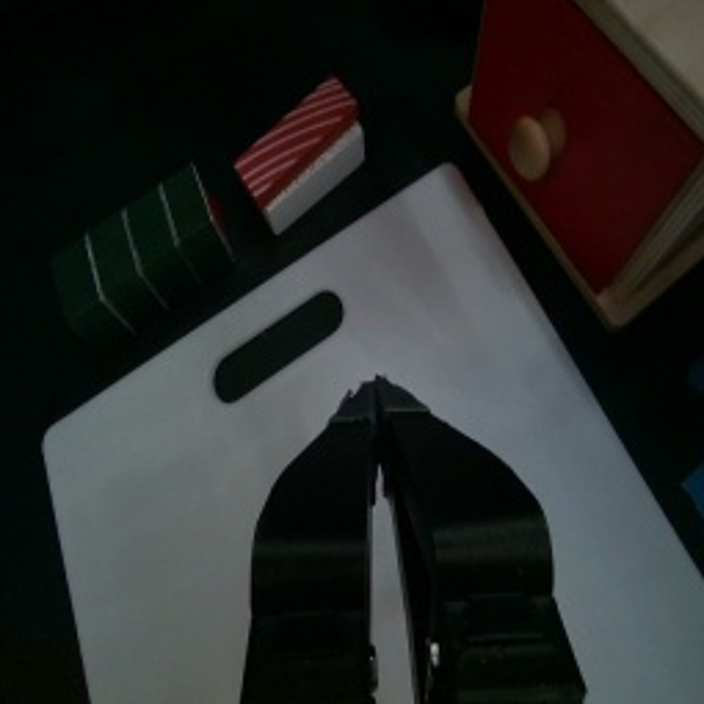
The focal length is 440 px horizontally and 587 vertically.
Comparing how far the point at (412, 95) and the point at (592, 484) are from the camera, the farther is the point at (412, 95).
The photo places the point at (572, 459) at a depth of 216 mm.
A string stretched from the point at (412, 95) to the point at (241, 578) would measure 245 mm.
Looking through the camera, the point at (677, 559) is about 201 mm away.
The point at (241, 578) sits 211 mm from the camera.
